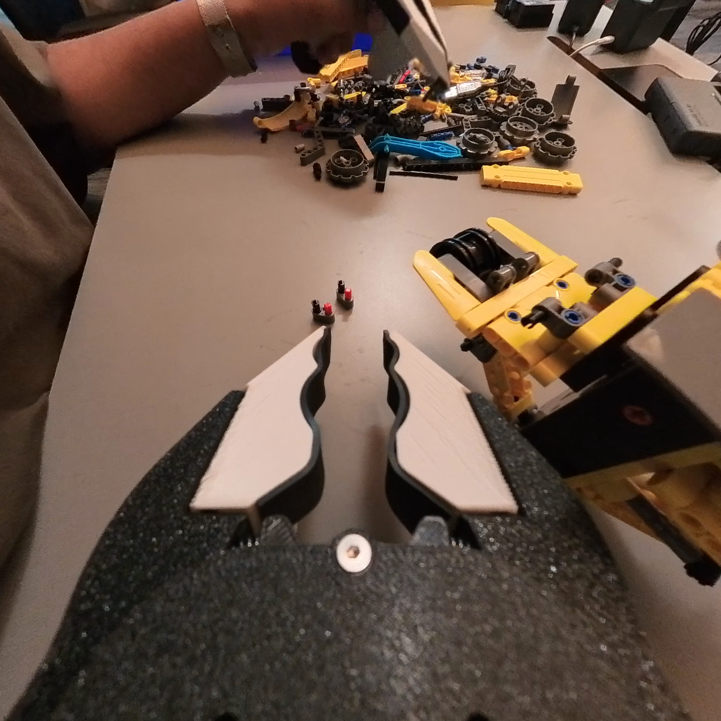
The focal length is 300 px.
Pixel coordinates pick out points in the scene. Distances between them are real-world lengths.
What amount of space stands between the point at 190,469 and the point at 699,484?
14.4 cm

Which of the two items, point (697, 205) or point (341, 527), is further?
point (697, 205)

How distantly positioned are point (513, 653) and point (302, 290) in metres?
0.211

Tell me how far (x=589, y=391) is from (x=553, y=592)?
2.80 inches

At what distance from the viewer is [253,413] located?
86mm

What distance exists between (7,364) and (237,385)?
0.391 feet

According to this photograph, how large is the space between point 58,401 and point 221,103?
362 mm

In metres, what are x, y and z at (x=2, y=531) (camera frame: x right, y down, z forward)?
(-0.165, 0.079, 0.139)

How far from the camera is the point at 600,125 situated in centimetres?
33.9

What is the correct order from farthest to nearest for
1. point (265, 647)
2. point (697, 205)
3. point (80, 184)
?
point (80, 184), point (697, 205), point (265, 647)

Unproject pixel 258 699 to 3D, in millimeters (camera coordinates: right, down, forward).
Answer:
(-13, 42, 38)

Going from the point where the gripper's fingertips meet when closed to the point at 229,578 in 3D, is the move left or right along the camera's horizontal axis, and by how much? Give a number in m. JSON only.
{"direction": "left", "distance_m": 0.021}

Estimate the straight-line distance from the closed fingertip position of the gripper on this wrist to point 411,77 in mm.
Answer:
414

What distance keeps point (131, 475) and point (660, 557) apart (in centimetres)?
26.8

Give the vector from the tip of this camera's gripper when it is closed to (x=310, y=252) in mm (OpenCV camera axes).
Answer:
(-40, -71, 86)

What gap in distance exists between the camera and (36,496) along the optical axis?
6.07 inches

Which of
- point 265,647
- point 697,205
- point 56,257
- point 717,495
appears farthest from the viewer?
point 697,205

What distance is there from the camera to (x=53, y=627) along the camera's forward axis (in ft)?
0.427

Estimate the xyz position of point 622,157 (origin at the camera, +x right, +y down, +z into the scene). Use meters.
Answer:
(0.269, -0.207, 0.310)

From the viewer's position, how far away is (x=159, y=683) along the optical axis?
0.128 feet

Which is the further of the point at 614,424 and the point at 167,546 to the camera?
the point at 614,424

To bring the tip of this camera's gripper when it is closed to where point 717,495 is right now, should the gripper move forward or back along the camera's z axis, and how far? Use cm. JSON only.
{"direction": "back", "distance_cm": 6.4}

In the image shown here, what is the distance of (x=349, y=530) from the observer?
0.144 m

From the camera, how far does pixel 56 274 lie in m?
0.203

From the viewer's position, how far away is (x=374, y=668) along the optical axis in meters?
0.040

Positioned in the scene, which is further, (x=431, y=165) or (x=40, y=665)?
(x=431, y=165)

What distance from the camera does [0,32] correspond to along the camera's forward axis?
0.222 metres
